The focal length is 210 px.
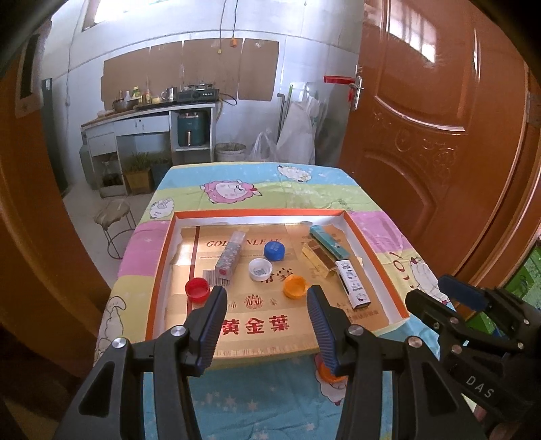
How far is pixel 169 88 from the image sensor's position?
1.38 m

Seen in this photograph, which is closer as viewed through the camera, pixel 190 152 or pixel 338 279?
pixel 338 279

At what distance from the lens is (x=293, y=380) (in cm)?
17.3

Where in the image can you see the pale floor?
(88, 207)

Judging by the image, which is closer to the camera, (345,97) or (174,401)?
(174,401)

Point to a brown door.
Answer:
(438, 135)

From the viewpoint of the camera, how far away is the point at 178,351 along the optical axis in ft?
0.22

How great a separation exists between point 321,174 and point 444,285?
0.49 meters

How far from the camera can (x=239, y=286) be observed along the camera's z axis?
25.5cm

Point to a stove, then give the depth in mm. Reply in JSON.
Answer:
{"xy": [197, 94], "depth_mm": 1157}

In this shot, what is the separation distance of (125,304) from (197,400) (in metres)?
0.15

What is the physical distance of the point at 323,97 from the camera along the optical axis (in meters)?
1.66

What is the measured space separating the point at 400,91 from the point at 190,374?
925 mm

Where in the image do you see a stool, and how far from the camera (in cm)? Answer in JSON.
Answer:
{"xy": [113, 213], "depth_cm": 93.4}

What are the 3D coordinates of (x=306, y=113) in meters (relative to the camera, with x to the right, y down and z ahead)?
(0.257, -0.835, 1.221)

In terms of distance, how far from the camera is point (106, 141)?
118.4cm

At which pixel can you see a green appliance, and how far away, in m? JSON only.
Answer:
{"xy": [193, 131], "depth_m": 1.428}

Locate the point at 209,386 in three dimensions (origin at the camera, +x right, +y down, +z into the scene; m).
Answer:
(-0.058, 0.147, 0.159)

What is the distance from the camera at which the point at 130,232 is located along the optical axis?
121.3 centimetres

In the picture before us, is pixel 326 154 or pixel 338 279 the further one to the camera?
pixel 326 154

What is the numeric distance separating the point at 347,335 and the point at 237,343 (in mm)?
160

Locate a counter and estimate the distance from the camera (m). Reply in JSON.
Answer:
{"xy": [144, 115], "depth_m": 1.161}

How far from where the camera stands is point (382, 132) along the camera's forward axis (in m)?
0.69
